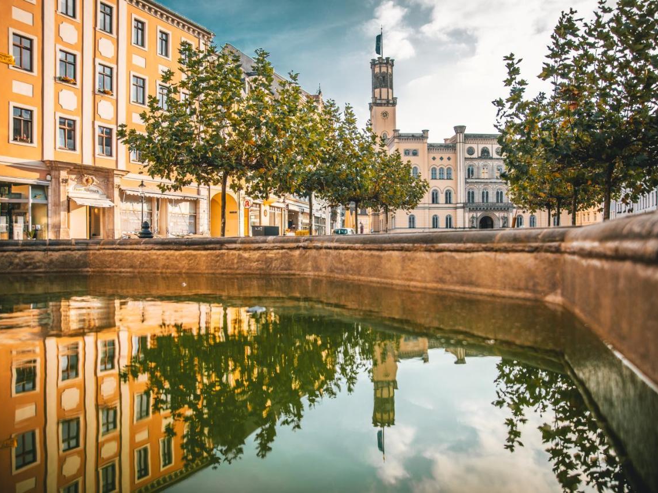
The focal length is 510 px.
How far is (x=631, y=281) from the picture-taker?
2.26 meters

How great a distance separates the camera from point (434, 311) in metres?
4.89

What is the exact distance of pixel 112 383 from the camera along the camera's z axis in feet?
8.42

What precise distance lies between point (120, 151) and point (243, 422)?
85.2ft

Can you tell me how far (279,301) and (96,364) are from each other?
3.04 m

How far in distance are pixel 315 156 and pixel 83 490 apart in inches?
627

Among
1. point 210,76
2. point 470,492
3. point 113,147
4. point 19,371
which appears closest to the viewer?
point 470,492

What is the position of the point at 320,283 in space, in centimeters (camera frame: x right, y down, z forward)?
(-13, 58, 788)

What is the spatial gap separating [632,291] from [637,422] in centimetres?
68

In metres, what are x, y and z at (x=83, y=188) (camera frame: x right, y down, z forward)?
(-11.42, -2.69, 23.47)

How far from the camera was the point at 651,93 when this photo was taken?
8060mm

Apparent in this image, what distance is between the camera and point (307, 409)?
2240 mm

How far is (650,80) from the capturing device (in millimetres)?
8021

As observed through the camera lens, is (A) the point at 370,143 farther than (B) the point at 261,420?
Yes

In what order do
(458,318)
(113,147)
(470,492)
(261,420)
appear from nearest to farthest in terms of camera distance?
1. (470,492)
2. (261,420)
3. (458,318)
4. (113,147)

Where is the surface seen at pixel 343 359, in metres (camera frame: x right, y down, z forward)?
(0.09, 0.71, 3.15)

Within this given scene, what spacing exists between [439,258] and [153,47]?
26259mm

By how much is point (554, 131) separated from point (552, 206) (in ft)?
64.6

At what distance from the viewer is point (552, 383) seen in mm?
2552

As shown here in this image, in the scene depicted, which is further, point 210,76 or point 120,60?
point 120,60

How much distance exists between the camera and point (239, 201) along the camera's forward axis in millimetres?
33039

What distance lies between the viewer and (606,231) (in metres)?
2.87

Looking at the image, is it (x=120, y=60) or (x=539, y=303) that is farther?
(x=120, y=60)
